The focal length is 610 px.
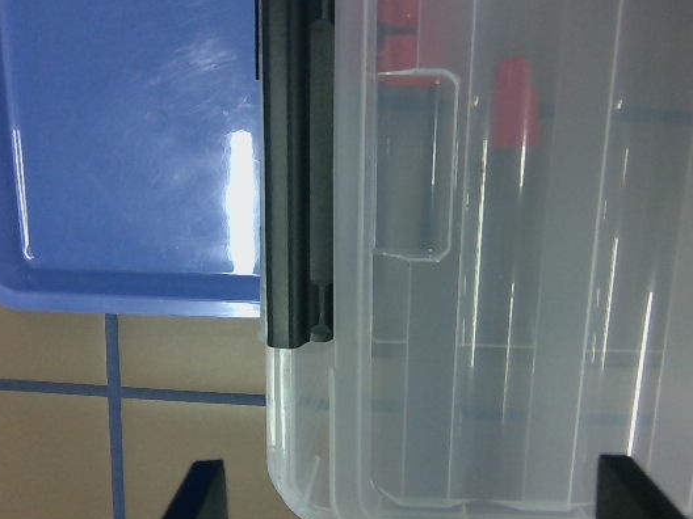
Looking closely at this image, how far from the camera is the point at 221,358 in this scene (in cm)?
47.9

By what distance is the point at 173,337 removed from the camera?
47.6 cm

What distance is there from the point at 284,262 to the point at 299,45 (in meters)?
0.094

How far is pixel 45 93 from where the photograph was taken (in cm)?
43.4

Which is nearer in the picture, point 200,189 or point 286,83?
point 286,83

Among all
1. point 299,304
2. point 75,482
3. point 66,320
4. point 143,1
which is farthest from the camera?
point 75,482

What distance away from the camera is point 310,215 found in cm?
27.3

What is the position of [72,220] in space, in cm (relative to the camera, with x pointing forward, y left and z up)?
(45.6, 20.3, 2.9)

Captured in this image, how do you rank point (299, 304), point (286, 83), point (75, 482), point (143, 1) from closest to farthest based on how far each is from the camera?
point (286, 83) < point (299, 304) < point (143, 1) < point (75, 482)

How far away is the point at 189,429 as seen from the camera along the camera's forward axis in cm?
49.6

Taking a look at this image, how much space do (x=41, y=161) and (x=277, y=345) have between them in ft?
0.900

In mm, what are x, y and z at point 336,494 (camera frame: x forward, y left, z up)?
(284, 5, -110)

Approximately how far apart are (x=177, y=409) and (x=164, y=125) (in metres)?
0.224

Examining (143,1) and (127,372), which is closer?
(143,1)

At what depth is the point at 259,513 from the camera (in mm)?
512

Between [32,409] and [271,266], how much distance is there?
0.335m

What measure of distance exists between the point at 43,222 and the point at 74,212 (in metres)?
0.024

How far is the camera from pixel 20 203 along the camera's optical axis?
1.490 ft

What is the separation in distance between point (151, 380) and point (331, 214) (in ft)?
0.933

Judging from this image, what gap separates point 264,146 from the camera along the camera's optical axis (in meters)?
0.265

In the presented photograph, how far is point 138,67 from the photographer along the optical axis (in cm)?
42.7

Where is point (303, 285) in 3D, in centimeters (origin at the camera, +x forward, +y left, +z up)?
(27.9, 2.0, -1.2)
